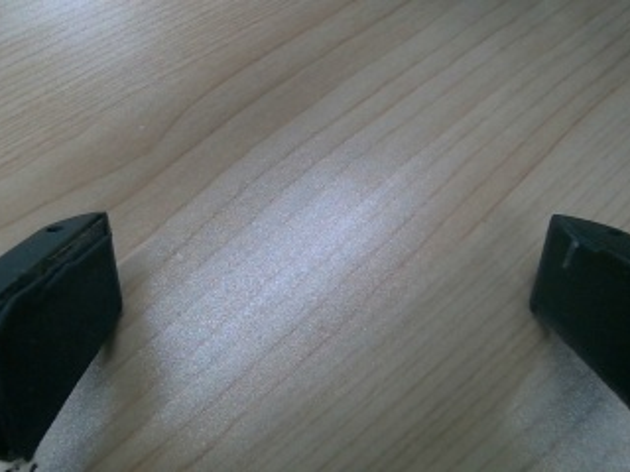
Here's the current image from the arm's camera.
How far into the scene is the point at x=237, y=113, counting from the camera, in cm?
Estimated at 11.8 centimeters.
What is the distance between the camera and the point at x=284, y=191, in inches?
About 4.3 inches.
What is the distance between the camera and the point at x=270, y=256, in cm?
Close to 10.2 centimeters.
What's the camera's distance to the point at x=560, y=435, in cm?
Approximately 9.0 centimeters.
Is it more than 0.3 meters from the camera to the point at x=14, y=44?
No
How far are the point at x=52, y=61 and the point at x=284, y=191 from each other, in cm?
My estimate is 8.1 centimeters.
